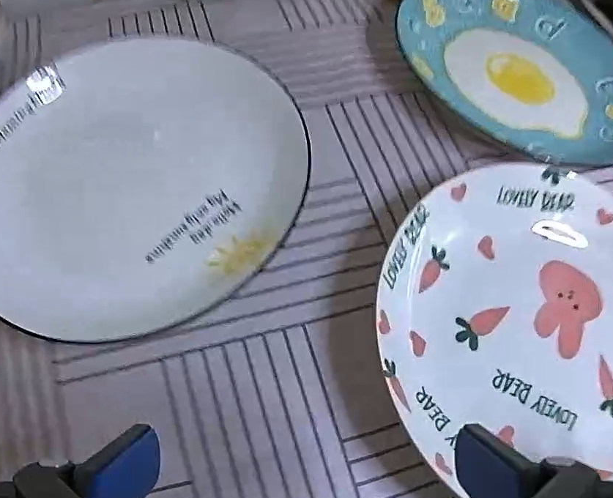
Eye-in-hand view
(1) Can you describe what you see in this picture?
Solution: Three decorated plates lie on a pale cloth patterned with dark lines, with two dark gripper tips visible at the bottom edge.
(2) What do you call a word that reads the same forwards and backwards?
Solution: A palindrome
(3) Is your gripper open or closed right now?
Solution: My gripper is open, with its two tips wide apart.
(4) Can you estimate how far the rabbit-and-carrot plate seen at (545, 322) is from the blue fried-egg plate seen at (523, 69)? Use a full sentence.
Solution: The distance separating the blue fried-egg plate seen at (523, 69) and the rabbit-and-carrot plate seen at (545, 322) is roughly 200 millimeters.
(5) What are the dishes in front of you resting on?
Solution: They are resting on a pale cloth with a pattern of dark lines.
